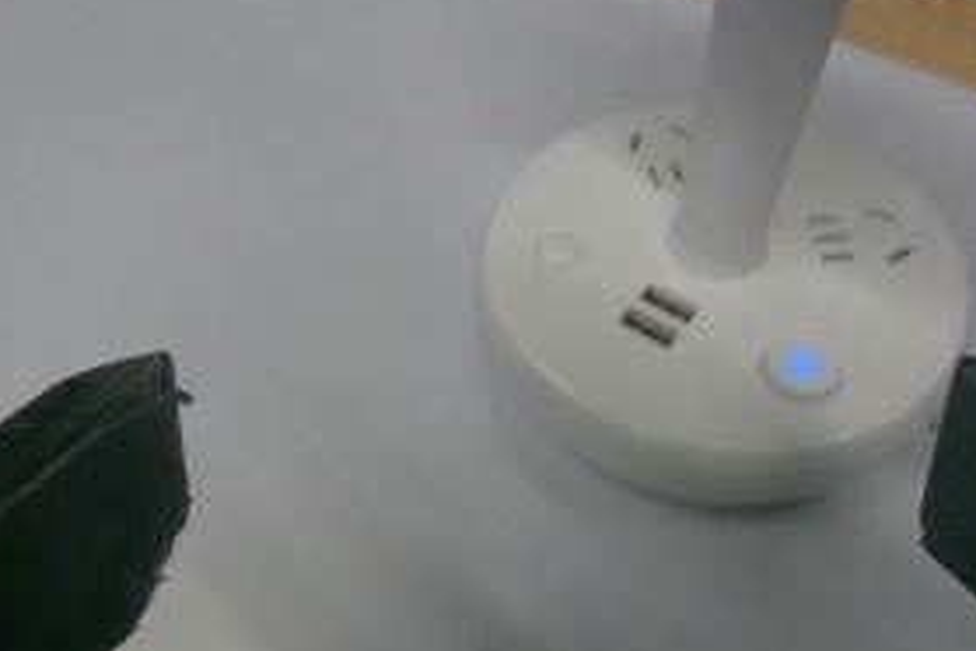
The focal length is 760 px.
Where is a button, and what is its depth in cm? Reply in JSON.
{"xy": [802, 372], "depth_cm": 16.1}
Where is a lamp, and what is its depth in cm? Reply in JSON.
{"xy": [725, 295], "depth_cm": 17.5}
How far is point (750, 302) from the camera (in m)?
0.17
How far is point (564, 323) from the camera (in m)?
0.17
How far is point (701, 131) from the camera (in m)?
0.15
